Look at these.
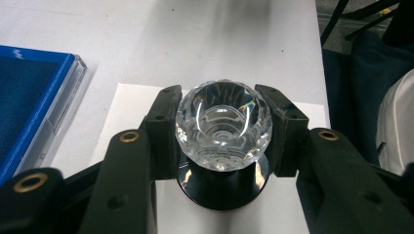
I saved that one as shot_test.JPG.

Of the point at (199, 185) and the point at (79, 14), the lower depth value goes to the point at (199, 185).
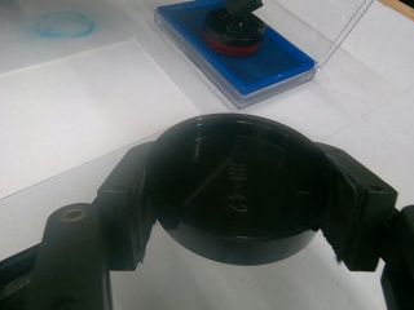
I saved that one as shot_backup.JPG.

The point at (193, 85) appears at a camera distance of 22.8 cm.
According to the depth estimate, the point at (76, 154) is 17.6 cm from the camera.
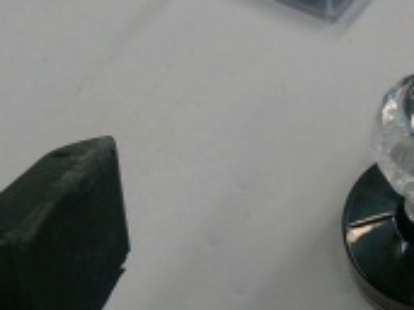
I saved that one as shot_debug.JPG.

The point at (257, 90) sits 21.8 cm from the camera.
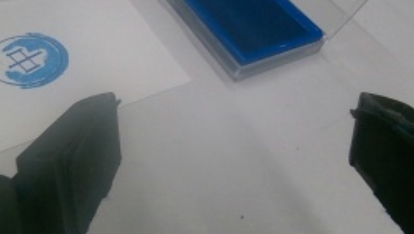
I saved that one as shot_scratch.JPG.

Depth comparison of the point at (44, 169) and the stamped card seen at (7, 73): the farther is the stamped card seen at (7, 73).
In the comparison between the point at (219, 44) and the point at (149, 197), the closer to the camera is the point at (149, 197).
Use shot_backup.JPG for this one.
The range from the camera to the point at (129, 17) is 27.6 cm.
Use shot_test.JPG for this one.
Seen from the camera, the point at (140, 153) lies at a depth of 6.8 cm.
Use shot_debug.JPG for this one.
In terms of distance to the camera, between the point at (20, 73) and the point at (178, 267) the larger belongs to the point at (20, 73).
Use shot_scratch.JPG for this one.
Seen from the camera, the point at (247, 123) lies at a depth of 20.4 cm.
